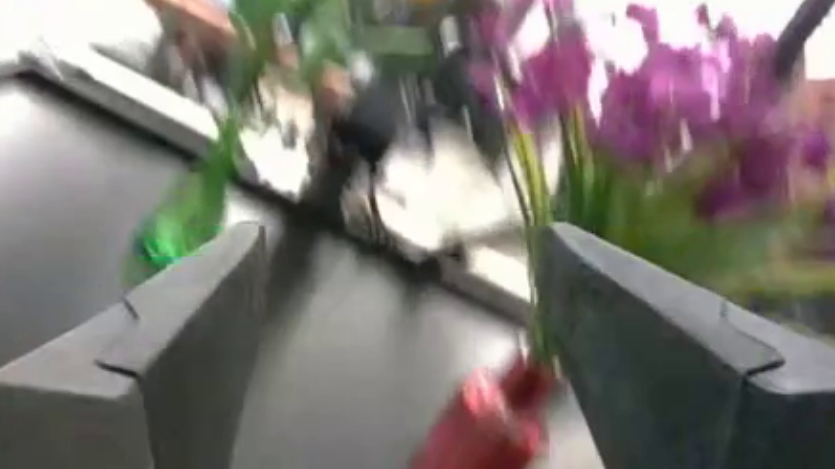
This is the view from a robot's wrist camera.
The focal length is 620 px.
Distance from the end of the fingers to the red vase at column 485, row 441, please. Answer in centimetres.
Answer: 28.9 centimetres.
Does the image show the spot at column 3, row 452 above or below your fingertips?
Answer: Below.
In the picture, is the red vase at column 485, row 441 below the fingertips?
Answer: Yes.
